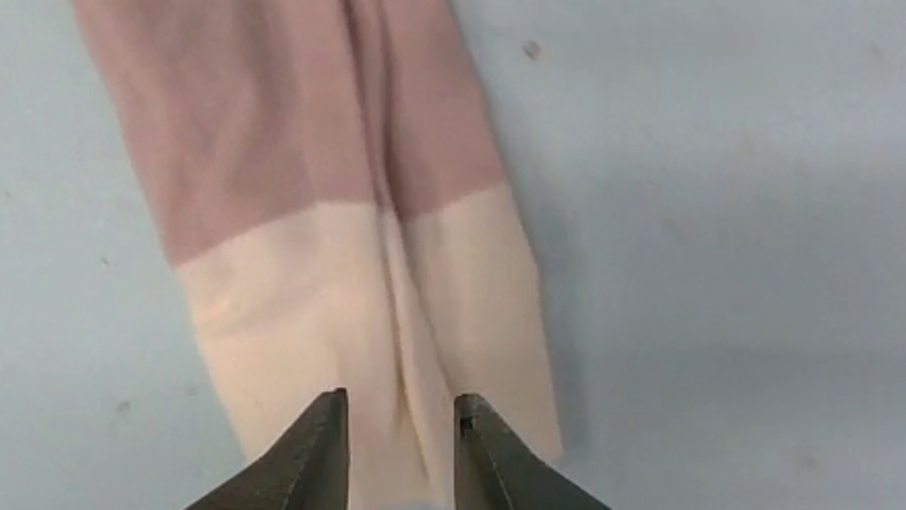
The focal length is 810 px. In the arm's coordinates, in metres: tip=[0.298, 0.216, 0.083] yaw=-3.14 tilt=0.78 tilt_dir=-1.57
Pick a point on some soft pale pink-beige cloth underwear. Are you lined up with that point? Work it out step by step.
Soft pale pink-beige cloth underwear: at (274, 38)
Going straight down, the gripper lands at: (401, 361)
Gap right in the image ≈ -0.031 m
Gap up in the image ≈ 0.079 m
Image right, in the arm's axes = (cos(yaw), sin(yaw)) = (cos(-3.14), sin(-3.14)) = (-1.000, -0.002)
Image up, in the arm's axes = (-sin(yaw), cos(yaw)) = (0.002, -1.000)
Move = gap right * image right + gap up * image up = -0.031 * (-1.000, -0.002) + 0.079 * (0.002, -1.000) = (0.031, -0.079) m
Goal = tip + move = (0.298, 0.216) + (0.031, -0.079) = (0.329, 0.137) m
Length of the move = sqrt(0.031^2 + (-0.079)^2) = 0.085 m
Lined up (within 0.02 m)? 0.085 >= 0.02, so no
